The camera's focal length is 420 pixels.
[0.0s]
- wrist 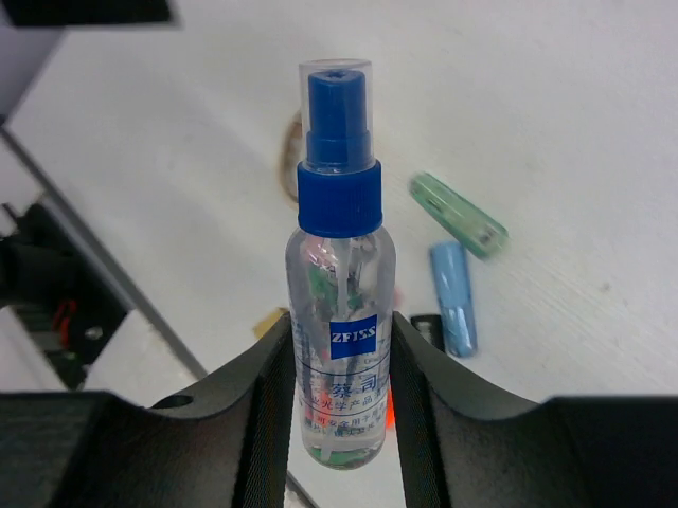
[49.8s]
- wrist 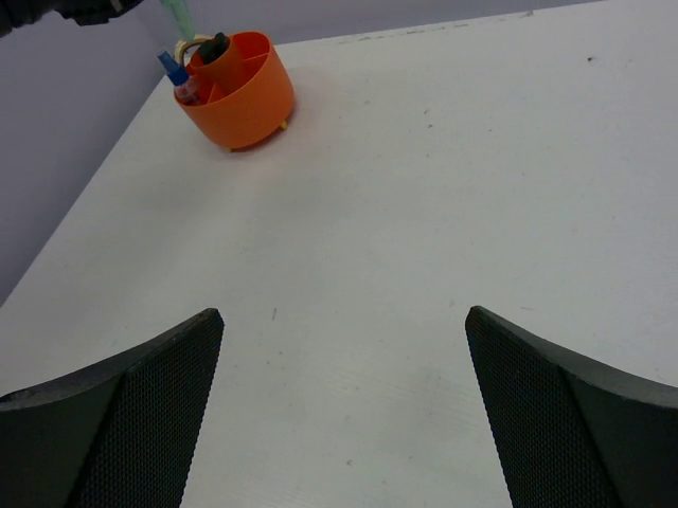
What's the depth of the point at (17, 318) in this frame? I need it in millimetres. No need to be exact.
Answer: About 577mm.
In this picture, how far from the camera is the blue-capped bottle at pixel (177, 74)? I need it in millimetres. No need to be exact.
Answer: The camera is 499mm from the blue-capped bottle at pixel (177, 74).
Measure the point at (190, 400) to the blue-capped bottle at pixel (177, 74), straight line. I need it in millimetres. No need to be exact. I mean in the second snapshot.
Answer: ~489mm
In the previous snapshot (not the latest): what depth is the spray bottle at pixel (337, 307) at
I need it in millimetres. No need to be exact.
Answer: 111mm from the camera.
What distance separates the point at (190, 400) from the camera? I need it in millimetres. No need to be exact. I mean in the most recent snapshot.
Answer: About 121mm.
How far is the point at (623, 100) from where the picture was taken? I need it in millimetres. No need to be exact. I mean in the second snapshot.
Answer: The camera is 421mm from the point at (623, 100).
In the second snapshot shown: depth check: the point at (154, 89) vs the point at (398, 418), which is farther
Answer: My answer is the point at (154, 89).
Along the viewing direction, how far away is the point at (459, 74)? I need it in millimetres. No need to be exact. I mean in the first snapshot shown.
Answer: About 335mm from the camera.
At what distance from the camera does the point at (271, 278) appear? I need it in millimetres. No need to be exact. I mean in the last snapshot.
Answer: Somewhere near 457mm.
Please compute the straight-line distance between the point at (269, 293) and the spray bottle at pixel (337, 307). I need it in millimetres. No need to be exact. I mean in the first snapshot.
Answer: Roughly 264mm in a straight line.
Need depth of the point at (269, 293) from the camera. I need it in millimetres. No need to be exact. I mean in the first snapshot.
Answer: It's roughly 366mm from the lens.
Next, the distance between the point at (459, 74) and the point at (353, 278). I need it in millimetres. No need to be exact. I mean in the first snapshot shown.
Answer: I'd say 290mm.
